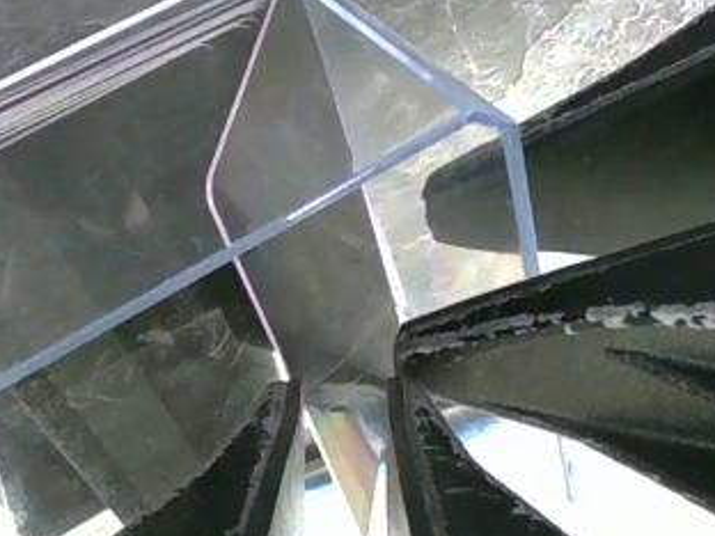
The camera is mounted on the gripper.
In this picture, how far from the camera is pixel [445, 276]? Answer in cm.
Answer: 21.0
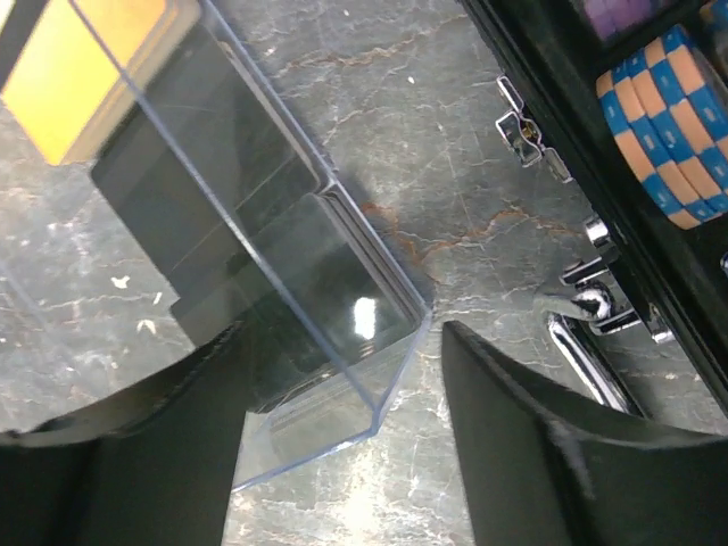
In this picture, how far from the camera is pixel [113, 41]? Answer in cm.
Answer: 16.6
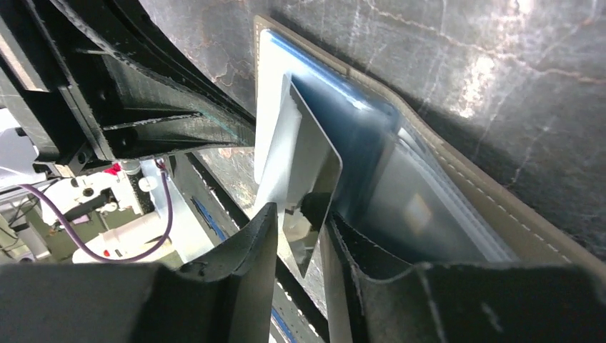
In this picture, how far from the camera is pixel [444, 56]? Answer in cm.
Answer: 8.4
